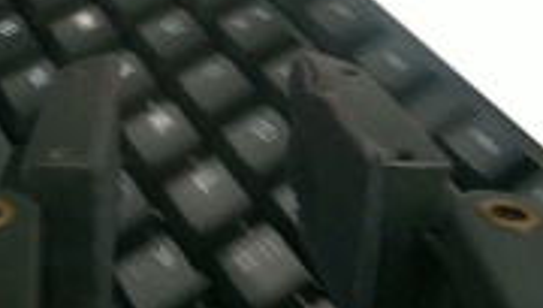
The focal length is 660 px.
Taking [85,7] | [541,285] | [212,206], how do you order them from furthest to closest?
[85,7] → [212,206] → [541,285]

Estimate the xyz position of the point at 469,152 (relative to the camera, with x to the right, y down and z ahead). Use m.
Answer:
(0.043, -0.001, 0.159)

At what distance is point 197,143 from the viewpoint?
152 mm

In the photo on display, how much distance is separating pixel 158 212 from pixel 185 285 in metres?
0.02

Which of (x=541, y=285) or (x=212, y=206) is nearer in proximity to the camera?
(x=541, y=285)

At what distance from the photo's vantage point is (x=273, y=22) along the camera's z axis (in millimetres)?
173

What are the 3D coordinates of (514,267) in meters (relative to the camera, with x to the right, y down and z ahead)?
(0.022, 0.010, 0.068)

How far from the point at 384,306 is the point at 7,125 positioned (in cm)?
10.7

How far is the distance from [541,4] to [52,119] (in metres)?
0.18

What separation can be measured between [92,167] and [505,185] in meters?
0.11

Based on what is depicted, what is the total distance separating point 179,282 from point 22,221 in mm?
70

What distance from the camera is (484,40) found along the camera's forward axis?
0.21 meters

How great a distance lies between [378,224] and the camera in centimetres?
7.8

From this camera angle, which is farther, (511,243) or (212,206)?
(212,206)

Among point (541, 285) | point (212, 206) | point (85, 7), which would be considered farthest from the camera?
point (85, 7)

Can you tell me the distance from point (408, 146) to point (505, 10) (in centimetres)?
15.6

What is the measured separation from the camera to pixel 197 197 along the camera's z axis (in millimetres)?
144

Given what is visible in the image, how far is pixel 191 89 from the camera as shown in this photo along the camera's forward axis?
159 mm

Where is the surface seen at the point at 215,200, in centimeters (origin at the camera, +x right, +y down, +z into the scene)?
(-1.3, 1.0, 14.5)

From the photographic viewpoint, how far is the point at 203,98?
15.8cm

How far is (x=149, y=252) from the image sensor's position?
0.14 metres

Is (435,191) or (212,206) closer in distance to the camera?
(435,191)

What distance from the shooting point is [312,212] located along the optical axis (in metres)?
0.10
